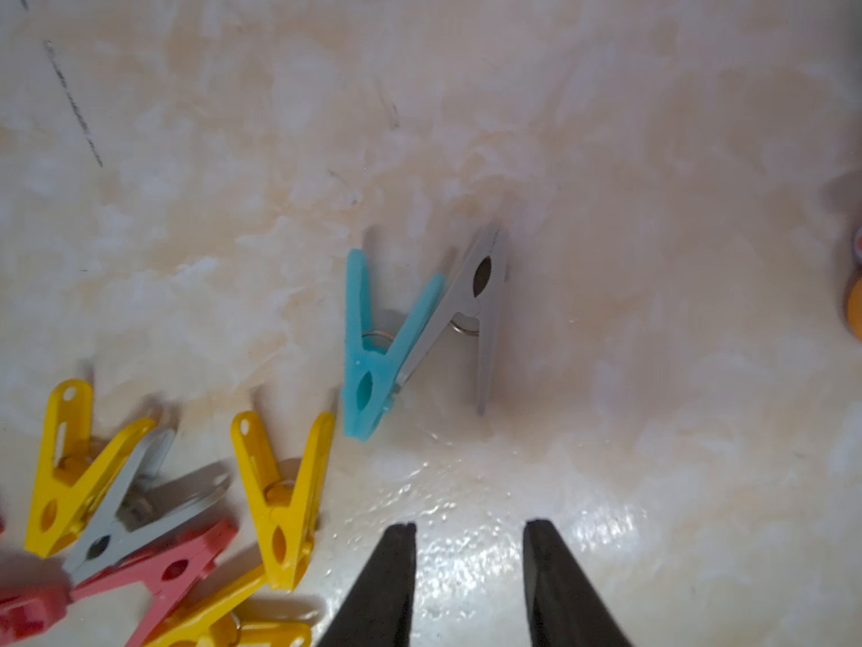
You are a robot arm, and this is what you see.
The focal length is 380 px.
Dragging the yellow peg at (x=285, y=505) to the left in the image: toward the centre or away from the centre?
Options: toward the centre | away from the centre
away from the centre
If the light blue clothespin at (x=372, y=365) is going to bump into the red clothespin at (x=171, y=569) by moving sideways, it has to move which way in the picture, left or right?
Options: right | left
left
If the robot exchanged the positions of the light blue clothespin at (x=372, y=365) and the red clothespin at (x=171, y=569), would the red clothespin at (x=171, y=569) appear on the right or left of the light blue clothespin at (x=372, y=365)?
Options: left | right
right
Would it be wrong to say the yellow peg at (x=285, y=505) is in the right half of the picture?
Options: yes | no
yes
